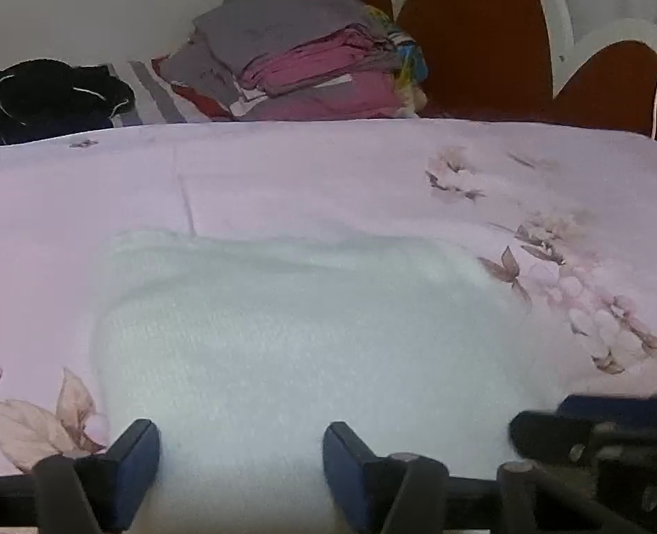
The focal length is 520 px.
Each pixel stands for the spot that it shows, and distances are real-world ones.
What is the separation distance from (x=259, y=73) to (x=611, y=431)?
1.250 metres

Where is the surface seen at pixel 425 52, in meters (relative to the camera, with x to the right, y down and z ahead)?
(0.314, -0.654, 1.490)

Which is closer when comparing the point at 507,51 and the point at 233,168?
the point at 233,168

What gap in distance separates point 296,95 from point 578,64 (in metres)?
0.703

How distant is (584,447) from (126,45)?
185.3 cm

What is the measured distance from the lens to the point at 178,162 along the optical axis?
0.370 metres

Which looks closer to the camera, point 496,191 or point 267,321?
point 267,321

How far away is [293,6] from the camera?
1.421m

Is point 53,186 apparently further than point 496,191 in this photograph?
No

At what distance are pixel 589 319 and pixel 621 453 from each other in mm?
213

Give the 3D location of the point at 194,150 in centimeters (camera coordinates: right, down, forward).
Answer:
(-10.3, -9.3, 39.2)

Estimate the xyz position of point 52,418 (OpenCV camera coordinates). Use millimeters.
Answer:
(-108, 59, 179)

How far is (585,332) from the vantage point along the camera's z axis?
317 millimetres

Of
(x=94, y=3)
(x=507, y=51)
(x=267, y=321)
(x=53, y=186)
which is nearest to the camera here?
(x=267, y=321)

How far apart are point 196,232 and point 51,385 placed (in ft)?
0.446

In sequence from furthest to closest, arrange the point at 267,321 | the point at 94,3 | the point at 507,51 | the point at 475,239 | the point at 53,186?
the point at 94,3 → the point at 507,51 → the point at 475,239 → the point at 53,186 → the point at 267,321

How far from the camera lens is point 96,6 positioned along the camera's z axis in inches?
58.68

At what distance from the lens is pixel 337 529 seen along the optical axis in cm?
14.3

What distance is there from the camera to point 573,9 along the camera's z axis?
108.9 cm

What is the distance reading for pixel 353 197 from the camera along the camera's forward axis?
0.381 metres

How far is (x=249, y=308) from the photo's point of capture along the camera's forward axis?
204 millimetres

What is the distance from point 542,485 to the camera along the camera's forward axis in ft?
0.296

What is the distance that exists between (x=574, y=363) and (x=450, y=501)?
0.758 ft
